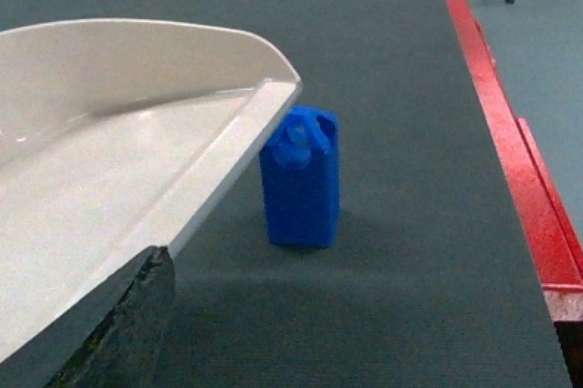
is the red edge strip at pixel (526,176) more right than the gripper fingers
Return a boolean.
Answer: True
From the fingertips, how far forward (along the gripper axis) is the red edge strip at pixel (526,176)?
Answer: Approx. 326 mm
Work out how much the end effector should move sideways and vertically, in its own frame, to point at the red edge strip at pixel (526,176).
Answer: Right 125 mm; down 221 mm
